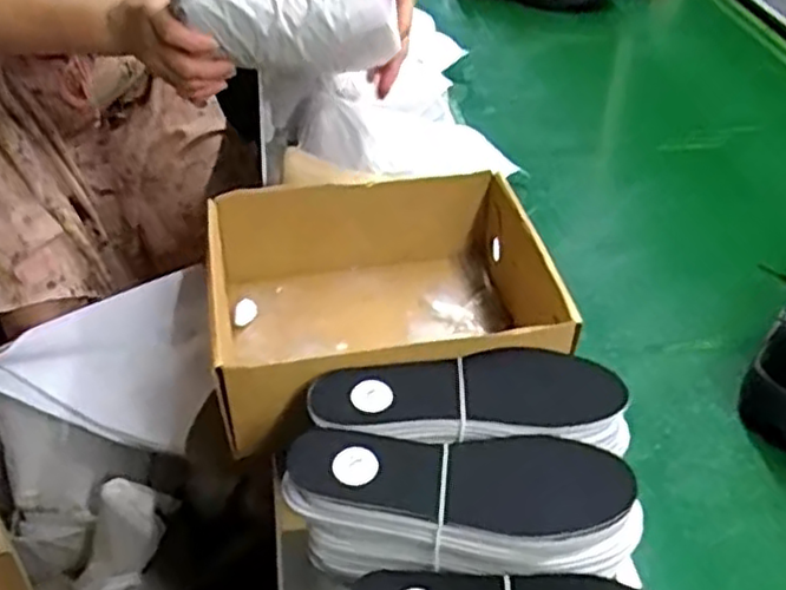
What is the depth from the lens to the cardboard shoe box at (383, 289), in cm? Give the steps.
Edges: (210, 350), (544, 243)
True span across the view ≈ 29.7 cm
Span in the image = √((544 - 210)² + (350 - 243)²) = 351 px
Focal length ≈ 810 px
Depth = focal length × true span / span in the image = 810 × 29.7 / 351 = 68.5 cm
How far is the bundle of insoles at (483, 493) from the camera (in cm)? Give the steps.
Edges: (284, 500), (643, 514)
True span across the view ≈ 23.2 cm
Span in the image = √((643 - 284)² + (514 - 500)²) = 359 px
Depth = focal length × true span / span in the image = 810 × 23.2 / 359 = 52.3 cm
